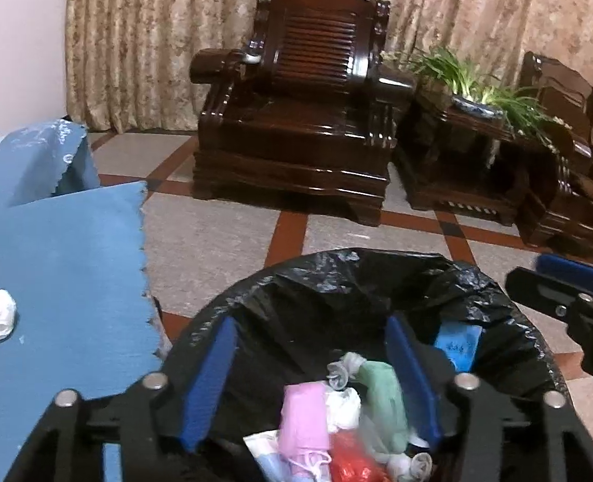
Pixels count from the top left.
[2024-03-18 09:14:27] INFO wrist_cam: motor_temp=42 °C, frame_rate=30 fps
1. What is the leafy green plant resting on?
The plant is on a small dark wooden table.
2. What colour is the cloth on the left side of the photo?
Blue
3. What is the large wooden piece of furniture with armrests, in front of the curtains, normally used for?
Sitting on
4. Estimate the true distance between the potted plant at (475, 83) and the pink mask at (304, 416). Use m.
1.590 m.
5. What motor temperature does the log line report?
The log line reports a motor temperature of 42 °C.
